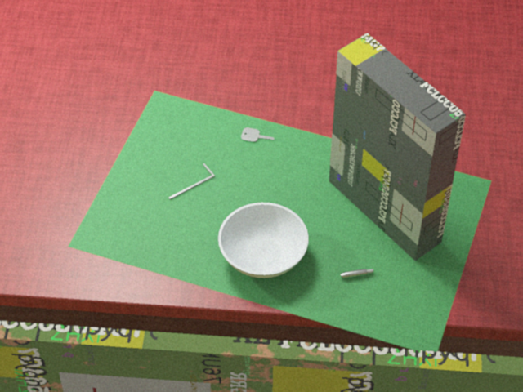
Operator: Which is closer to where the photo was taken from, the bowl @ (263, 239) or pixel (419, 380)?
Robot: pixel (419, 380)
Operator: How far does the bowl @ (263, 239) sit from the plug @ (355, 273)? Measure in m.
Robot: 0.15
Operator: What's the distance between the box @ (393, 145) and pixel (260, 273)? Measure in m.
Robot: 0.26
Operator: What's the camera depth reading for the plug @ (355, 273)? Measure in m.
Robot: 1.90
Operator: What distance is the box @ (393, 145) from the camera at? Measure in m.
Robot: 1.80
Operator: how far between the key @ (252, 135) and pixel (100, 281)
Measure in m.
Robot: 0.36
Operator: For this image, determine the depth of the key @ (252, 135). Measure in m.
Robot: 2.07
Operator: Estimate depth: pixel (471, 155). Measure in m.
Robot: 2.05
